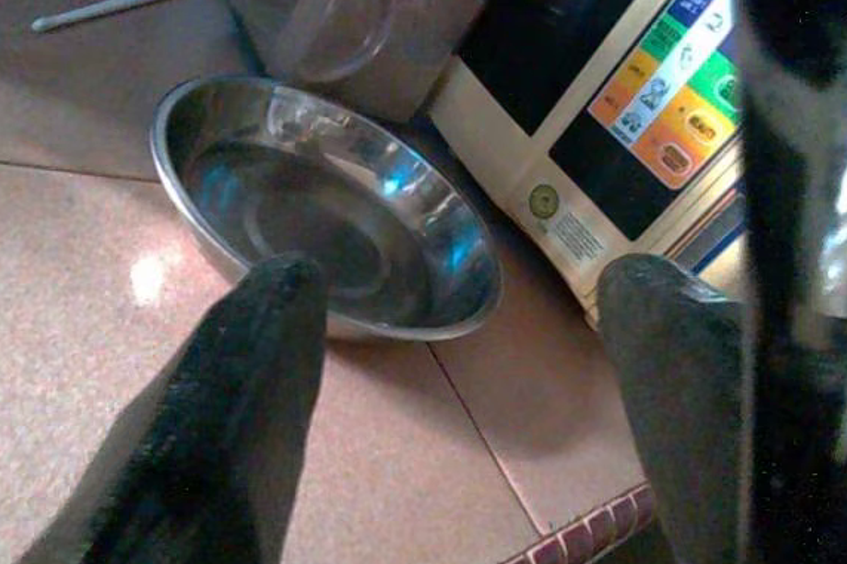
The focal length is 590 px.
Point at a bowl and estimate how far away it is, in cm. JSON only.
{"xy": [327, 207], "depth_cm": 29.5}
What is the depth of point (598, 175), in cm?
31.1
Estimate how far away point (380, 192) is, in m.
0.322
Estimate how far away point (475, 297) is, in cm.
26.4
